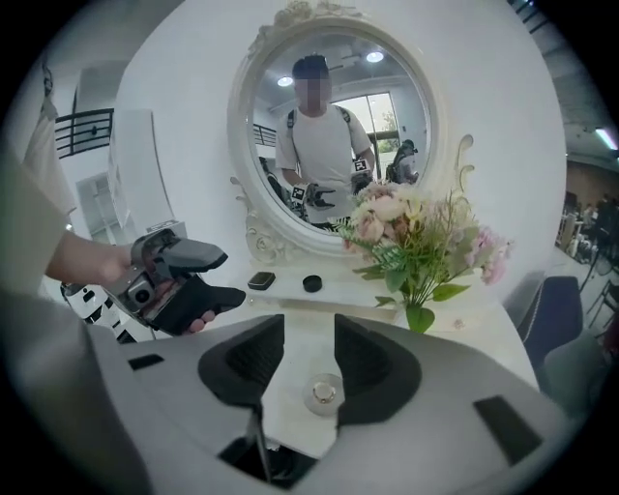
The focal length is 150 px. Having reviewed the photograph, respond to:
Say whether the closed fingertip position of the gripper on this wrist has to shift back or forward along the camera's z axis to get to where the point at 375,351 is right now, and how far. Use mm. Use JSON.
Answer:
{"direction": "back", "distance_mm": 46}

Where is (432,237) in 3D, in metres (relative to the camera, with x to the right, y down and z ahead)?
(0.132, -0.009, 0.129)

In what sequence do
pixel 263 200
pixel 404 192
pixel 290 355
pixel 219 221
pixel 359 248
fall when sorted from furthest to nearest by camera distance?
pixel 219 221 → pixel 263 200 → pixel 290 355 → pixel 359 248 → pixel 404 192

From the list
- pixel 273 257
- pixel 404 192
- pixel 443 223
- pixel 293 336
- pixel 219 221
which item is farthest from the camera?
pixel 219 221

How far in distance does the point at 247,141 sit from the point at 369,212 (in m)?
0.377

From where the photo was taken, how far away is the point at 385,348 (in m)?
0.056

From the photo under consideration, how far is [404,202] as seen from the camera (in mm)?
142

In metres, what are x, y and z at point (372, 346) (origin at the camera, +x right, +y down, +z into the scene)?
(0.033, 0.052, 0.063)

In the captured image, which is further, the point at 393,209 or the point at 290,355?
the point at 290,355

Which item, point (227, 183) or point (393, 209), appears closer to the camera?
point (393, 209)

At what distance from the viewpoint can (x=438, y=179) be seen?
215mm

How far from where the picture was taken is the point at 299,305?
418 millimetres

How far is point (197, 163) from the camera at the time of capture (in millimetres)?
445

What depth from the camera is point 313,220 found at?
413mm

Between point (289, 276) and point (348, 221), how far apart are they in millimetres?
257

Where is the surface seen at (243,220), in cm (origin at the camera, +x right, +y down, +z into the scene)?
(-22.6, -8.6, 46.9)

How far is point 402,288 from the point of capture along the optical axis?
18.1cm

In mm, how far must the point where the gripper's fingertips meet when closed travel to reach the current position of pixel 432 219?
157

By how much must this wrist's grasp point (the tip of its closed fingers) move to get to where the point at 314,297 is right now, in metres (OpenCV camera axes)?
(0.020, 0.066, 0.222)

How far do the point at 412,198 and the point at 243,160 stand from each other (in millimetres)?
401

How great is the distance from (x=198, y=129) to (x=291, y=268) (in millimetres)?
616

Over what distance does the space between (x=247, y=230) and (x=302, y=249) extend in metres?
0.202

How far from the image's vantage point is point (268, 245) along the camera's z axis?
1.450ft

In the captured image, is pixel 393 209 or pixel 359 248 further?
pixel 359 248

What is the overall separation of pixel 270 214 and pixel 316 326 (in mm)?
322

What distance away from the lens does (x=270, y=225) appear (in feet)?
1.351

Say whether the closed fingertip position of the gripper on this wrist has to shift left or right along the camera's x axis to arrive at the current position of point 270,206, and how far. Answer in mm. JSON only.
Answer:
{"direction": "left", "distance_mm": 100}
